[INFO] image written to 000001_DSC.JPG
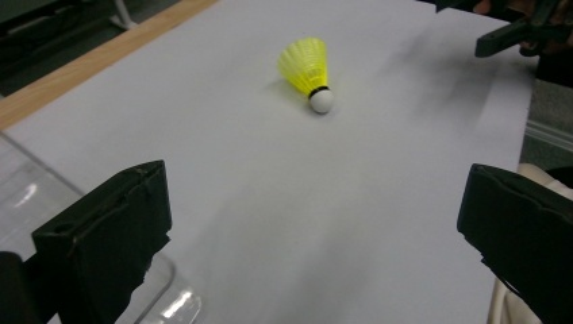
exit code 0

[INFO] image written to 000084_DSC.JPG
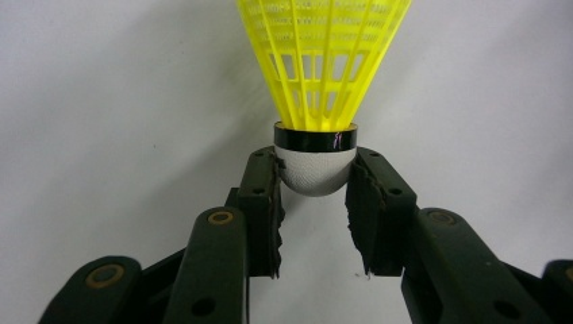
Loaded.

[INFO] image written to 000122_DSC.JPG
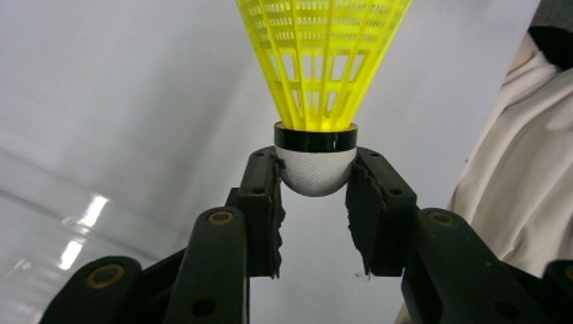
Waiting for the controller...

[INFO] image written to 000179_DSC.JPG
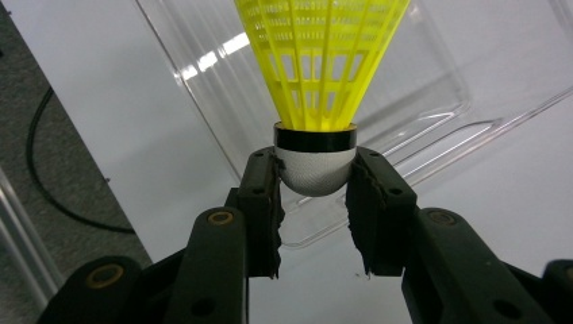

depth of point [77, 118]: 19.1 centimeters
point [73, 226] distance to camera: 79.0 centimeters
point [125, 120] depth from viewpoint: 19.1 centimeters
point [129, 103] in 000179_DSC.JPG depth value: 19.0 centimeters
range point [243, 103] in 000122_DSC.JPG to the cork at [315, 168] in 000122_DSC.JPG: 17.6 centimeters
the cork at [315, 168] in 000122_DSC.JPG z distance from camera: 8.1 centimeters
